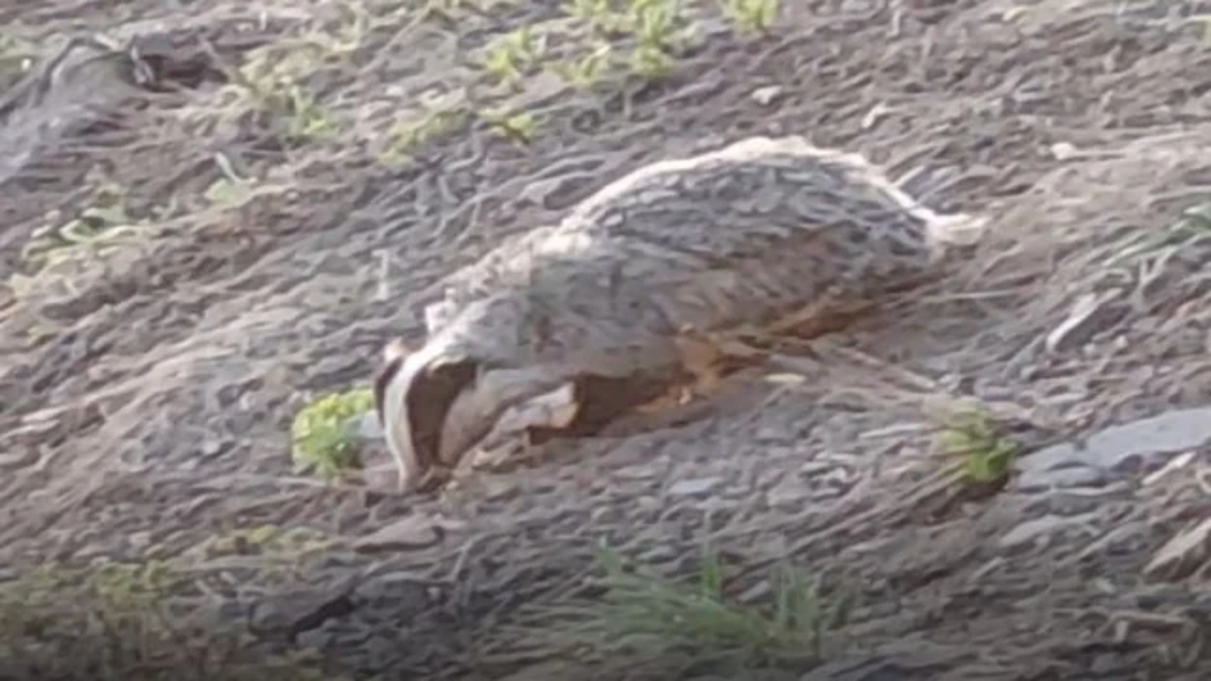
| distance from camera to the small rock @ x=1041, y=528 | 4.90 meters |
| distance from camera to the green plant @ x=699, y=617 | 4.93 meters |
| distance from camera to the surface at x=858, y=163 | 5.17 meters |
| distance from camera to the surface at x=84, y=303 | 5.30 meters |
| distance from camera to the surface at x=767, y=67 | 5.24 meters |
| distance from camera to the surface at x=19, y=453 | 5.26 meters |
